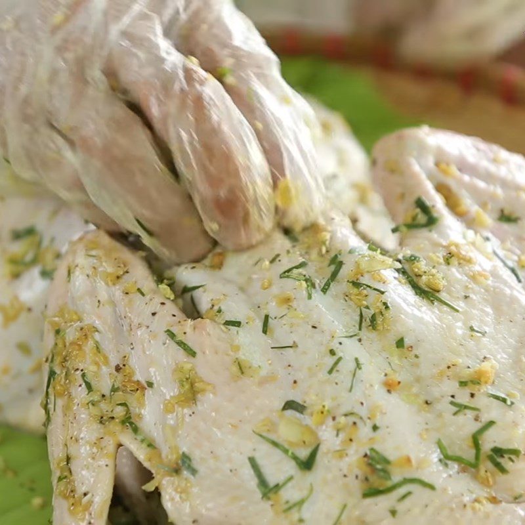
The longest measurement of the green herb flake at (396, 486) is around 2 cm.
Measured from the camera, the green herb flake at (396, 486) is 33 cm away.
